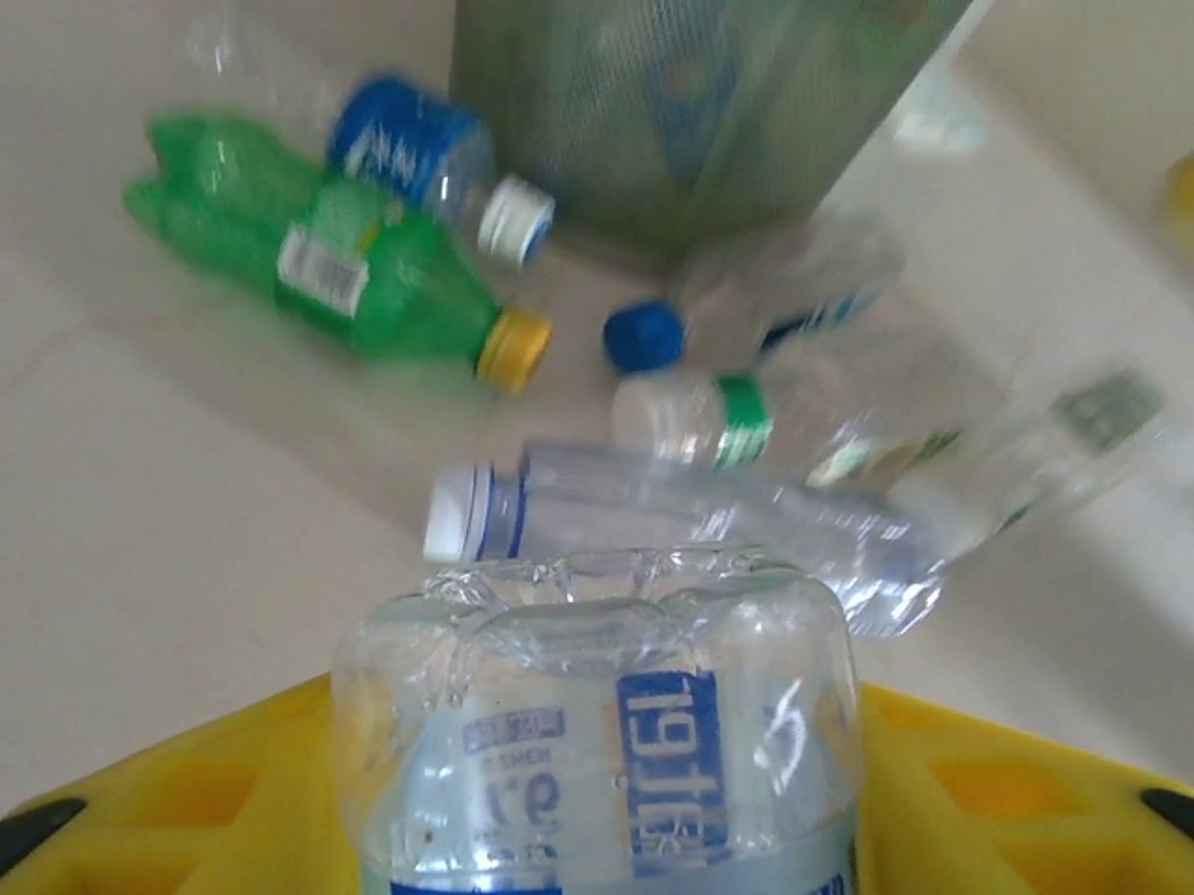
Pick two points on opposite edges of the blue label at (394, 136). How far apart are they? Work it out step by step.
Actual span: about 4.3 cm
Edge pixels: (344, 113), (440, 157)
Apparent span = sqrt((440 - 344)^2 + (157 - 113)^2) = 106 px
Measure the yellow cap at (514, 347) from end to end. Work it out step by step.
Actual span: about 2.8 cm
Edge pixels: (498, 384), (530, 314)
Apparent span = sqrt((530 - 498)^2 + (384 - 314)^2) = 77 px
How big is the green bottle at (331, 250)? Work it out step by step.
Actual span: about 15.5 cm
Edge pixels: (157, 157), (536, 361)
Apparent span = sqrt((536 - 157)^2 + (361 - 157)^2) = 430 px
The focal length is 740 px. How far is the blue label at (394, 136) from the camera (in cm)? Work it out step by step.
Depth = focal length * actual span / apparent span = 740 * 4.3 / 106 = 30.0 cm
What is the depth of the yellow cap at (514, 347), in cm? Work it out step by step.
Depth = focal length * actual span / apparent span = 740 * 2.8 / 77 = 26.9 cm
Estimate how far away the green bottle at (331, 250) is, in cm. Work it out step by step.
Depth = focal length * actual span / apparent span = 740 * 15.5 / 430 = 26.7 cm
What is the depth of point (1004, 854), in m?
0.056
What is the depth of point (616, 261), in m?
0.363
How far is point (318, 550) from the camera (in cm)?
24.8
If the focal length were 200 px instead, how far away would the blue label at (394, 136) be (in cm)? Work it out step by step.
Depth = focal length * actual span / apparent span = 200 * 4.3 / 106 = 8.1 cm
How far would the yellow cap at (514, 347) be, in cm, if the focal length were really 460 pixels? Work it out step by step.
Depth = focal length * actual span / apparent span = 460 * 2.8 / 77 = 16.7 cm
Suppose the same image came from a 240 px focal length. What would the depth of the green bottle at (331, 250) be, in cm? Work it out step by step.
Depth = focal length * actual span / apparent span = 240 * 15.5 / 430 = 8.7 cm
